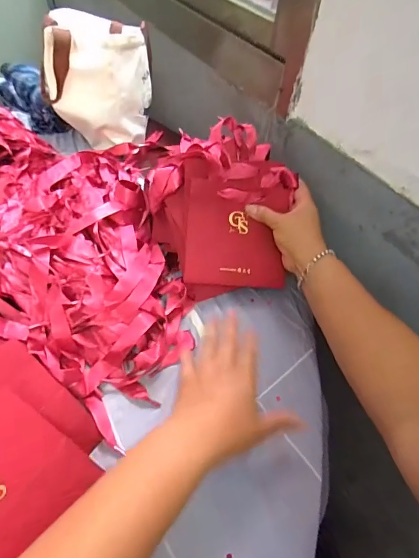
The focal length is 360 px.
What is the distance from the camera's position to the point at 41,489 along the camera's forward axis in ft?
1.059

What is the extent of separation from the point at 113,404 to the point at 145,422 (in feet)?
0.133

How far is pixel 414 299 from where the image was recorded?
43.6 centimetres

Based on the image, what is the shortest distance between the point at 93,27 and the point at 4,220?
418mm

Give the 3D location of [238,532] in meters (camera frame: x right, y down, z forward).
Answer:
(0.028, 0.248, 0.351)

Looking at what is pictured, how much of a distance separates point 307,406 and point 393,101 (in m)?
0.353

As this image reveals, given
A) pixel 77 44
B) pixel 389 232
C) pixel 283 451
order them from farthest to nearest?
pixel 77 44 → pixel 389 232 → pixel 283 451

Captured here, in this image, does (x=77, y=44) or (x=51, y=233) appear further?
(x=77, y=44)

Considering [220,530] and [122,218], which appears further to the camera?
[122,218]

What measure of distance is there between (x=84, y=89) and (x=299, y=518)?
0.686 m

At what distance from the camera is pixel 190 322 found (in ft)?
1.551

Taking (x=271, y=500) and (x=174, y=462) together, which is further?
(x=271, y=500)

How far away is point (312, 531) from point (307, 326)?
229 mm

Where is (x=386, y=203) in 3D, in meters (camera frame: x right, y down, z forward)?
(0.210, -0.089, 0.427)

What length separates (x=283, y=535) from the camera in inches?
13.54

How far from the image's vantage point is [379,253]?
46.0 cm

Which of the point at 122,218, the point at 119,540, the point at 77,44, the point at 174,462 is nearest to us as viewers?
the point at 119,540

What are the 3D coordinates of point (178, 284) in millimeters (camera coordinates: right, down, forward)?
(-41, 8, 473)

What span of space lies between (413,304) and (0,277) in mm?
498

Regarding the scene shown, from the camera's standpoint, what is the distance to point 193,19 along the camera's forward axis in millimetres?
689

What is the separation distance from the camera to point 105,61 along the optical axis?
1.959ft

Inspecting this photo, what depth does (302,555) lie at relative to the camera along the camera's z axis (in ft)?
1.083

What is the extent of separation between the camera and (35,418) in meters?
0.342
